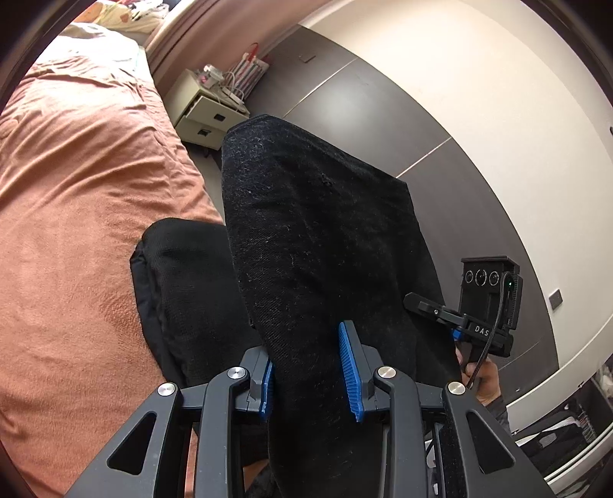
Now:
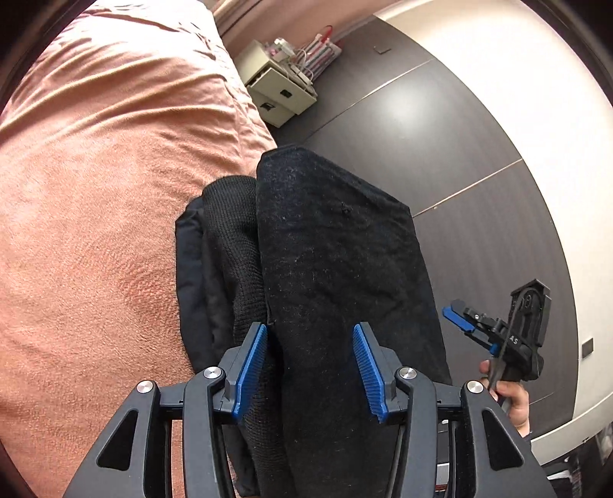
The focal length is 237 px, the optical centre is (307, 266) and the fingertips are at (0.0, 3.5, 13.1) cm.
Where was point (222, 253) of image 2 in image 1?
[158, 274]
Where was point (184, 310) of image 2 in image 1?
[143, 319]
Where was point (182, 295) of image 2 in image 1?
[140, 309]
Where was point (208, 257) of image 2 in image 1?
[152, 279]
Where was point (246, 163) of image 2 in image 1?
[178, 202]
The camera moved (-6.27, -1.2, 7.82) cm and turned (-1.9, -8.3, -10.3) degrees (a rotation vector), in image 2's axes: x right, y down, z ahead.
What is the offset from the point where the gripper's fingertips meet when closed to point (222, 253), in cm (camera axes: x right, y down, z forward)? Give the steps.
Match in image 1: (158, 274)
Lens distortion: too large to triangulate
Estimated depth ≈ 14.0 cm
Right of the camera ≈ -5.3 cm
Down from the camera ≈ -0.8 cm
Offset = (right, down, depth) - fingertips = (-5.3, -0.8, 14.0) - (0.0, 3.5, 13.1) = (-5.3, -4.3, 0.9) cm
If I closed now, would that point be between the fingertips? no
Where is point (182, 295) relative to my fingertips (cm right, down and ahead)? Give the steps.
Match in image 1: (140, 309)
Lens distortion: noticeable, but triangulation still works here
With the camera's turn undone = (140, 309) rotated by (1.9, 8.3, 10.3) degrees = (184, 273)
Parallax in y = 273 - 295 = -22 px
Pixels from centre = 273 - 266 = 7 px
Depth = (focal length · move down - pixels from centre · move ahead) / parallax = (237 · (-1.2) - 7 · 7.82) / (-22) = (-284.4 - 54.74) / (-22) = -339.14 / (-22) = 15.4 cm
Right of the camera ≈ -9.0 cm
Down from the camera ≈ 2.1 cm
Offset = (right, down, depth) - fingertips = (-9.0, 2.1, 15.4) - (0.0, 3.5, 13.1) = (-9.0, -1.4, 2.3) cm
If I closed now, would that point be between the fingertips? no
